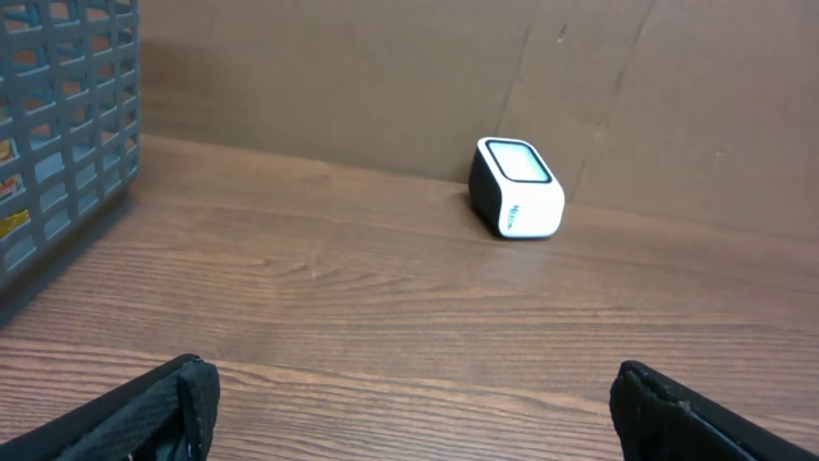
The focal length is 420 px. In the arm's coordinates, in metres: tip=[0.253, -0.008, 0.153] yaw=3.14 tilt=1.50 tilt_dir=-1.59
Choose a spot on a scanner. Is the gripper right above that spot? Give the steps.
Scanner: at (516, 188)
Spot straight below the gripper: below the image
Error right in the image ≈ 0.143 m
Error up in the image ≈ 0.376 m
Image right, in the arm's axes = (cos(yaw), sin(yaw)) = (cos(3.14), sin(3.14)) = (-1.000, 0.002)
Image up, in the arm's axes = (-sin(yaw), cos(yaw)) = (-0.002, -1.000)
Move = error right × image right + error up × image up = 0.143 × (-1.000, 0.002) + 0.376 × (-0.002, -1.000) = (-0.144, -0.376) m
Goal = tip + move = (0.253, -0.008) + (-0.144, -0.376) = (0.109, -0.384) m
Distance to move = √((-0.144)² + (-0.376)²) = 0.403 m
Lined up (within 0.02 m)? 0.403 ≥ 0.02, so no
